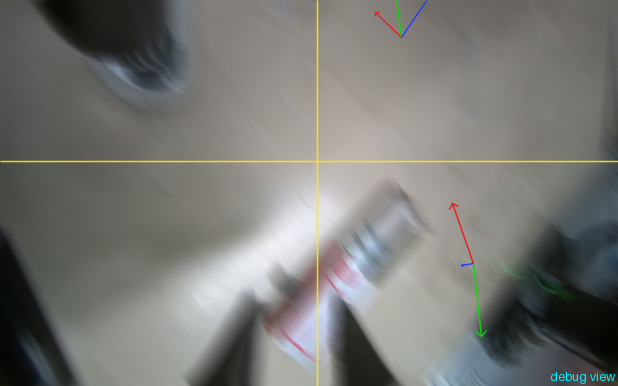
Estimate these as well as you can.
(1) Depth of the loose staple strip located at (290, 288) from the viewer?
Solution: I'd say 0.143 m.
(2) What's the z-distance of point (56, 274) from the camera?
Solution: Maybe 0.095 m.
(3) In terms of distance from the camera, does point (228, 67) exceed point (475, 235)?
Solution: Nope
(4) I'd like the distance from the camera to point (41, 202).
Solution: It's 0.089 m away.
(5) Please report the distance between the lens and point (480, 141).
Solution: About 0.203 m from the camera.
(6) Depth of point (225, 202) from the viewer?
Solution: Somewhere near 0.118 m.
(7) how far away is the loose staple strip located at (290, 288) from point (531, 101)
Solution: Estimated: 0.305 m.
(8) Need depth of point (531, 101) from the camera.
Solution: 0.229 m from the camera.
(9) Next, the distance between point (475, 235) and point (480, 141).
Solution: It's about 0.094 m.
